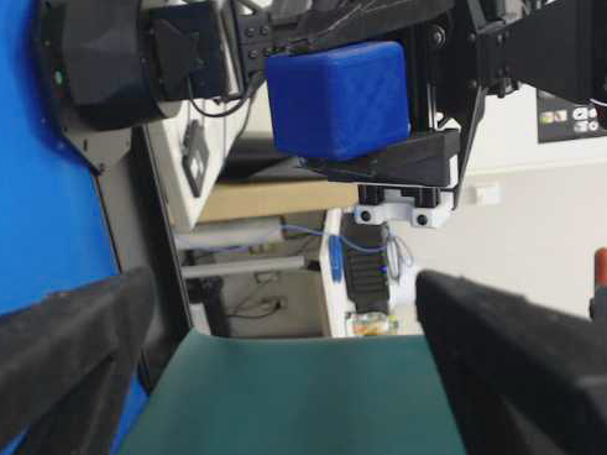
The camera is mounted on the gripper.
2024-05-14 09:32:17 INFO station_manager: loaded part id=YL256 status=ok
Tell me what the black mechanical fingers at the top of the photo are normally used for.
They are normally used for gripping objects so that a robot can pick them up and move them.
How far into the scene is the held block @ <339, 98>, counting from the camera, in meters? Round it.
0.3 metres
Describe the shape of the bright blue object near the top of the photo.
It is a block shaped like a cube with slightly rounded edges.
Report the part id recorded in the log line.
The part id in the log line is YL256.
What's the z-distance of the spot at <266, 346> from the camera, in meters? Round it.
0.9 metres
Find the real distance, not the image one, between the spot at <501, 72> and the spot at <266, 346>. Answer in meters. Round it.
0.6 metres
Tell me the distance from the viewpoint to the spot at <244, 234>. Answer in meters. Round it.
2.4 metres
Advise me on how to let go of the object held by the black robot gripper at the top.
Lower it until it rests on a stable surface, then open the fingers slowly so it doesn't drop or tip.
